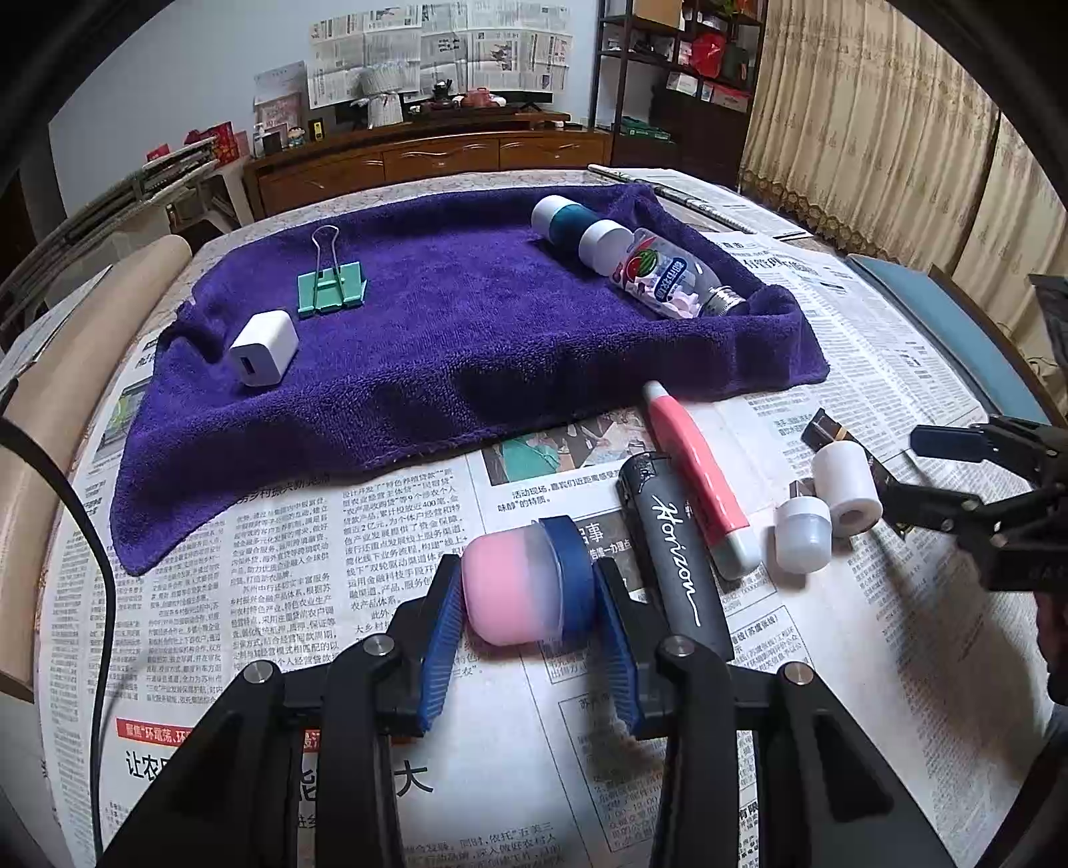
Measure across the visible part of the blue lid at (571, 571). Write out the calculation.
Real size ≈ 3.4 cm
Edges: (561, 516), (583, 635)
Size in pixels = √((583 − 561)² + (635 − 516)²) = 121 px
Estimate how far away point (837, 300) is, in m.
0.28
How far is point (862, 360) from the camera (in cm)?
22.2
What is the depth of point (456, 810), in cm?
8.3
